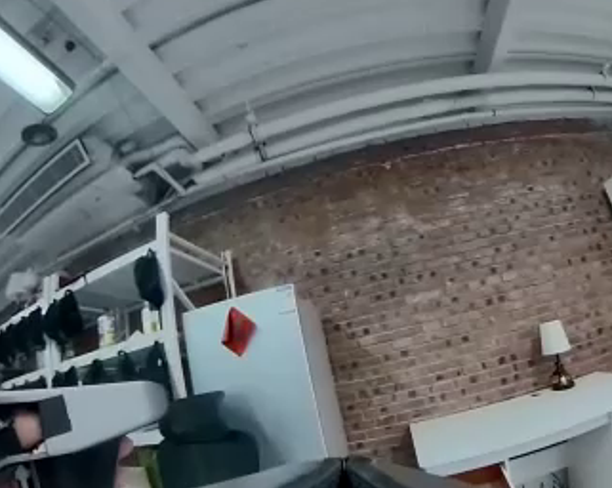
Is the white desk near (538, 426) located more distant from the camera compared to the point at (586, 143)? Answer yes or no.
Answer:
No.
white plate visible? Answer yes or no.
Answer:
No.
